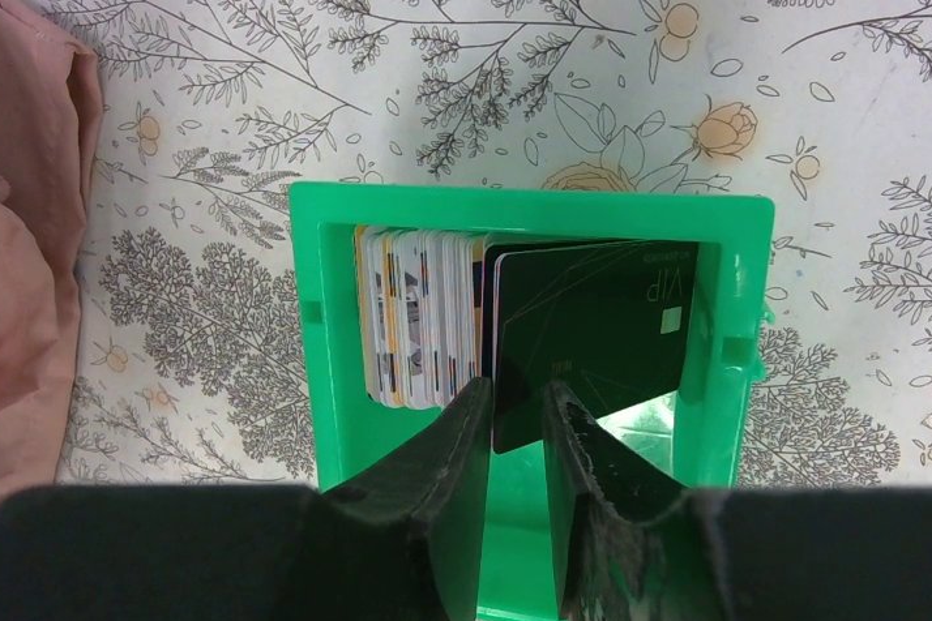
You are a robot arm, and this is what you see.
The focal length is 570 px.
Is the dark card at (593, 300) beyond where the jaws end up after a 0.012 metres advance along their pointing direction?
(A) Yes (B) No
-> (A) Yes
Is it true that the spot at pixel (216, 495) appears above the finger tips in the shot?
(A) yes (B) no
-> (B) no
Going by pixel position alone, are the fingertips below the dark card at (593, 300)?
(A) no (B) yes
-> (B) yes
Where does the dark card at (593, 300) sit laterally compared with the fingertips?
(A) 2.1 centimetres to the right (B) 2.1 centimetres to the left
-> (A) 2.1 centimetres to the right
